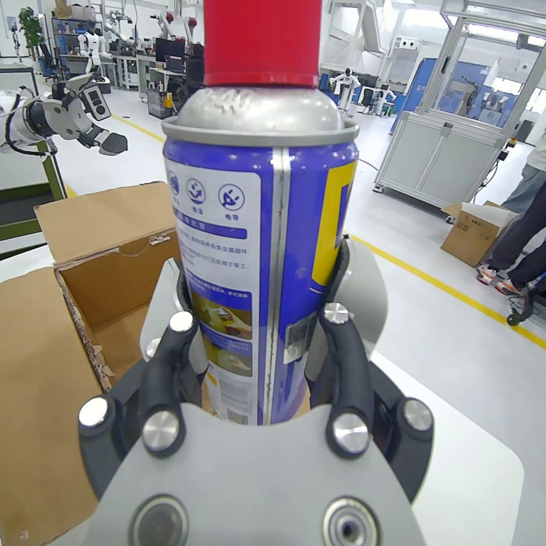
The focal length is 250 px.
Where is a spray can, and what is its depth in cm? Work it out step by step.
Location: (262, 243)
Endpoints: (172, 207), (347, 207)
Size in the image = 347 - 172 = 175 px
Physical size ≈ 5.6 cm
Depth = focal length × physical size / size in the image = 250 × 5.6 / 175 = 8.0 cm
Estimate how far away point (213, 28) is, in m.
0.064
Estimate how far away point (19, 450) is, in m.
0.189
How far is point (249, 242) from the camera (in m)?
0.075
